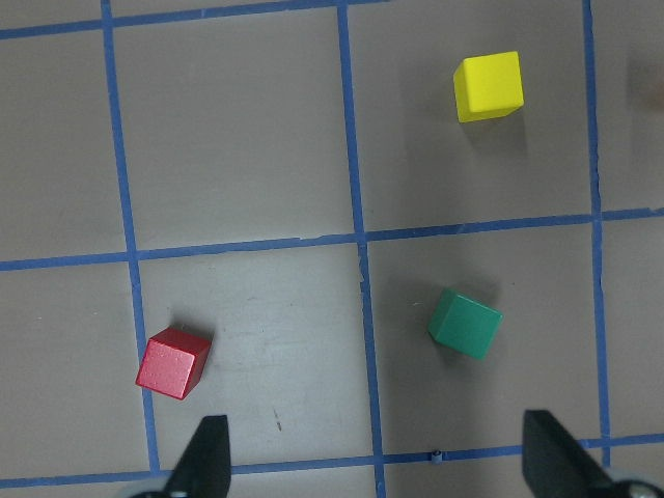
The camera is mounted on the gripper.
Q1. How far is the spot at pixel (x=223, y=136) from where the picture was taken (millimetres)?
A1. 492

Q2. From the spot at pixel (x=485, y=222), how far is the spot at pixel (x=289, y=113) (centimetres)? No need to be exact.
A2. 23

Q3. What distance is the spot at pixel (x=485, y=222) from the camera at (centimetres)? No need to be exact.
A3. 49

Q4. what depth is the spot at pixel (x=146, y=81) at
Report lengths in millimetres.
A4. 490

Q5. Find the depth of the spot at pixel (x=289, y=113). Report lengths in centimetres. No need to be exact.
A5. 49

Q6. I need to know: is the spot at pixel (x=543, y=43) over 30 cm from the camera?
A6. yep

